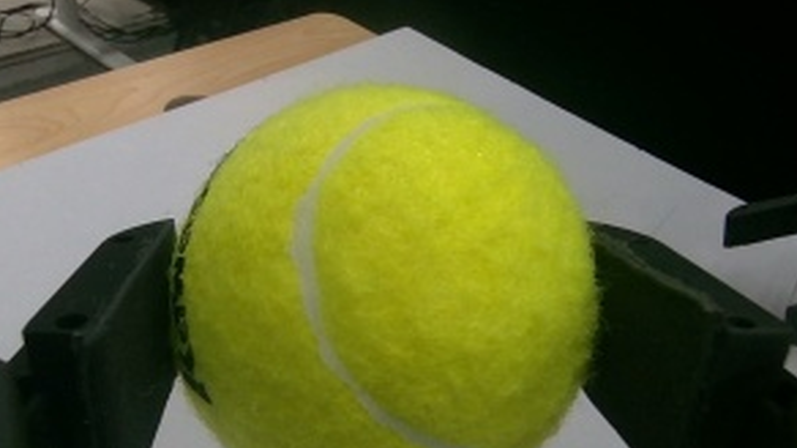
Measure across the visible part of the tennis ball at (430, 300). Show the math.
Actual span ≈ 6.5 cm
Endpoints: (173, 300), (593, 300)
Apparent span = 593 - 173 = 420 px
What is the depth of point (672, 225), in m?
0.430
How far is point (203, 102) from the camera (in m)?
0.433
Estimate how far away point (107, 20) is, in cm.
192.0
